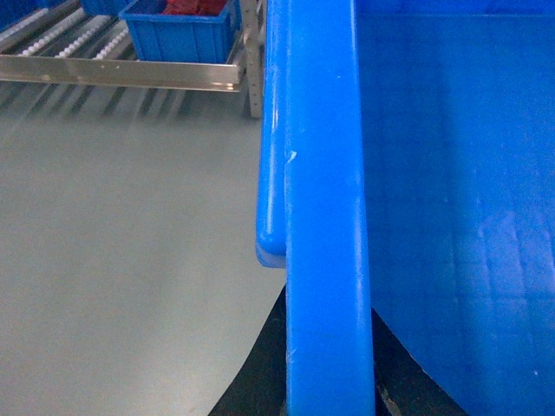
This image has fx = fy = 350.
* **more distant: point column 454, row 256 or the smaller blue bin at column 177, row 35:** smaller blue bin at column 177, row 35
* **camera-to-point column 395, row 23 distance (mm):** 266
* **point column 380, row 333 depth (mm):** 73
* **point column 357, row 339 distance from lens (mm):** 66
